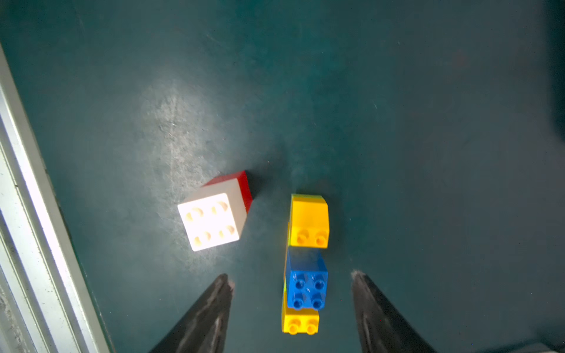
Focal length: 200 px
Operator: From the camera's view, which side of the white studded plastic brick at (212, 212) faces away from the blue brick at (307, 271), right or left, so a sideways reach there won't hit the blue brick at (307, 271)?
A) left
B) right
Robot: A) left
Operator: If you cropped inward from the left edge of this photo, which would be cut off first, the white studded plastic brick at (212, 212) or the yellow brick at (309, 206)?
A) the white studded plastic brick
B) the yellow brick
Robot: A) the white studded plastic brick
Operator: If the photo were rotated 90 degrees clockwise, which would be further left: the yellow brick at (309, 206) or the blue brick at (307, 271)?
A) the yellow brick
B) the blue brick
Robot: B) the blue brick
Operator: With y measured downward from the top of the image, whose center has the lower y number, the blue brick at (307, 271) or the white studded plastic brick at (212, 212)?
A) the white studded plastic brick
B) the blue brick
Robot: A) the white studded plastic brick
